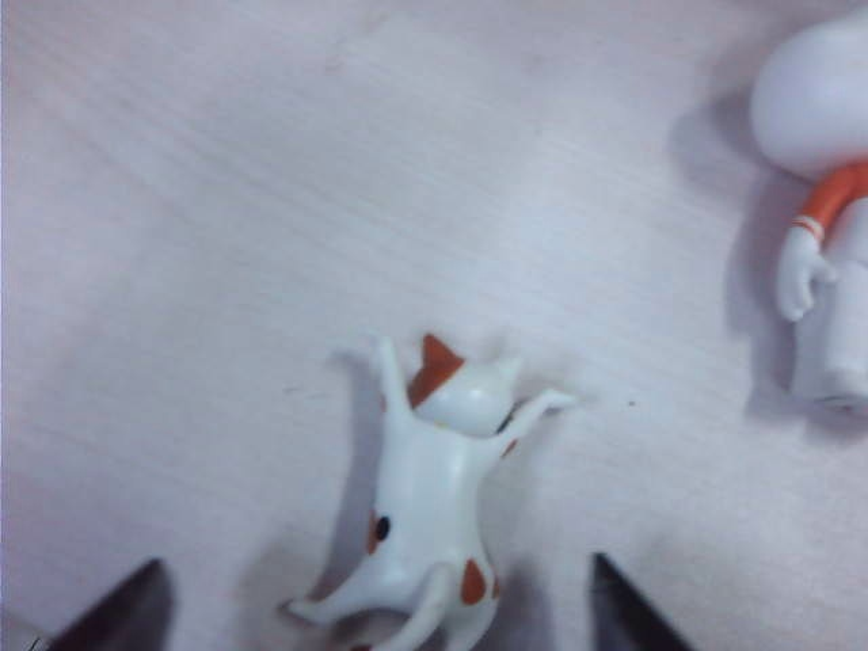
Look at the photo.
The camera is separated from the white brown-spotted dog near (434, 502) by 108 mm.
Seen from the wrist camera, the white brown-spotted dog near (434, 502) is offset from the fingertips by 7 mm to the right.
